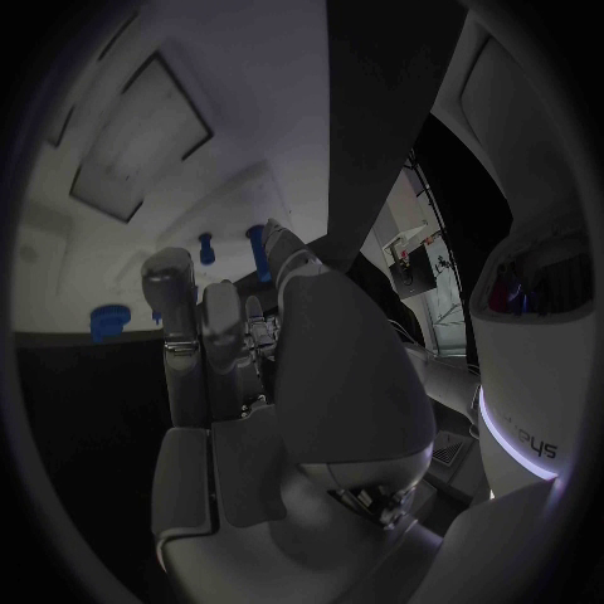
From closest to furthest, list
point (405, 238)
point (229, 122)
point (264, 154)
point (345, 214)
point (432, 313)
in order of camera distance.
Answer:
point (229, 122)
point (264, 154)
point (345, 214)
point (405, 238)
point (432, 313)

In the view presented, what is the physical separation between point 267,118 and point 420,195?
295.5 centimetres

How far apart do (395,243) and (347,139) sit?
6.035 ft

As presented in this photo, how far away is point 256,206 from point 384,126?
12.4 centimetres

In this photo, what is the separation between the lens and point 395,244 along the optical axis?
1611 mm

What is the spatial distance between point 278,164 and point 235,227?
0.208ft

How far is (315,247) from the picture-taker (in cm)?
29.4

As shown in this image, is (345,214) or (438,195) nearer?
(345,214)

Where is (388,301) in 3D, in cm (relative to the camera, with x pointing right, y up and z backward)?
(77.0, 0.6, -132.5)

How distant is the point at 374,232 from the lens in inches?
60.94

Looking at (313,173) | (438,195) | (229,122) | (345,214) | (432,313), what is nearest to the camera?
(229,122)

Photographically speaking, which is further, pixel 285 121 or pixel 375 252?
pixel 375 252

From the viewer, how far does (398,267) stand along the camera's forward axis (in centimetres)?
162.7

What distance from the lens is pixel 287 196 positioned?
0.147m

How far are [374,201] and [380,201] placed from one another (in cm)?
1.6

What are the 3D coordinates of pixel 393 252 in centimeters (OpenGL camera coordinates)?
(102.9, 43.0, -163.1)

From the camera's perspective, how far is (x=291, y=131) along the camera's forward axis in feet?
0.286

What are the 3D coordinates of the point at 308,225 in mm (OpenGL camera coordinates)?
(15, 81, -216)

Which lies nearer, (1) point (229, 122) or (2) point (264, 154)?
(1) point (229, 122)

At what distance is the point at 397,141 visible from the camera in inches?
4.74

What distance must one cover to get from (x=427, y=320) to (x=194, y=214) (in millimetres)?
4145

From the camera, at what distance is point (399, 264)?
62.81 inches

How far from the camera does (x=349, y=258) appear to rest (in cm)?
47.6
